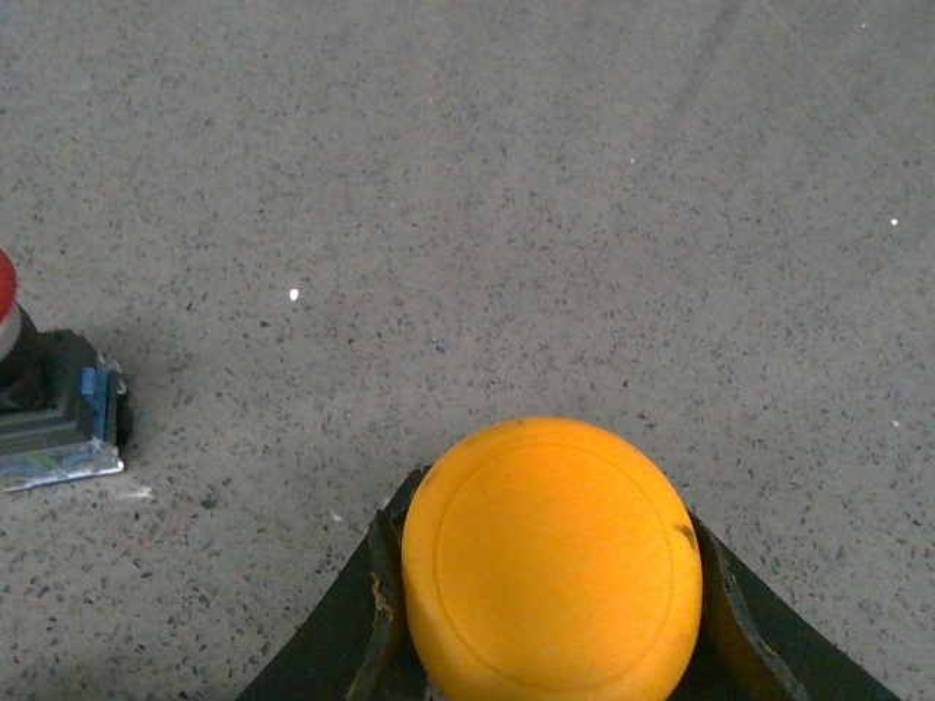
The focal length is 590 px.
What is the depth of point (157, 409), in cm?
18.2
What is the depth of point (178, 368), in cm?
19.0
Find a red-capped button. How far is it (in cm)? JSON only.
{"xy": [46, 402], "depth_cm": 13.8}
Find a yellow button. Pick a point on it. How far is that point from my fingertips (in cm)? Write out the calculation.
Where the fingertips would meet: pixel (518, 482), depth ~ 10.2 cm
Yellow button: pixel (552, 562), depth ~ 7.0 cm
Forward = object depth - fingertip depth = 7.0 - 10.2 = -3.2 cm
Right of the fingertips ~ 0.1 cm
Down from the fingertips ~ 0.3 cm
Total distance = sqrt(forward**2 + right**2 + down**2) = sqrt((-3.2)**2 + 0.1**2 + 0.3**2) = 3.2 cm
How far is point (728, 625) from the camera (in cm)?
6.5
